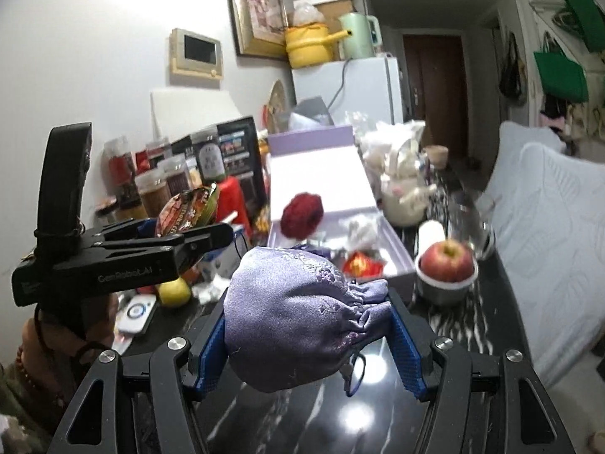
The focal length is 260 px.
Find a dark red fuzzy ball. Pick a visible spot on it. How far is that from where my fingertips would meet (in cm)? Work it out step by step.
Where the fingertips would meet: at (312, 293), depth ≈ 12.9 cm
Dark red fuzzy ball: at (303, 215), depth ≈ 45.0 cm
Forward = object depth - fingertip depth = 45.0 - 12.9 = 32.1 cm
Right of the fingertips ≈ -1.4 cm
Down from the fingertips ≈ -4.9 cm
Straight-line distance = sqrt(forward^2 + right^2 + down^2) = sqrt(32.1^2 + (-1.4)^2 + (-4.9)^2) = 32.5 cm
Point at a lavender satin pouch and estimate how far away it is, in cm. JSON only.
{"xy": [296, 321], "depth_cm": 8.8}
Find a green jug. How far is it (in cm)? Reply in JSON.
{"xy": [358, 45], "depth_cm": 97.3}
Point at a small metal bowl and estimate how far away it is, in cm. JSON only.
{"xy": [445, 294], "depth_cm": 30.9}
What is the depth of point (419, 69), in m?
3.075
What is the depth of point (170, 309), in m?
0.401
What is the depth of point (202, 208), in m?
0.186
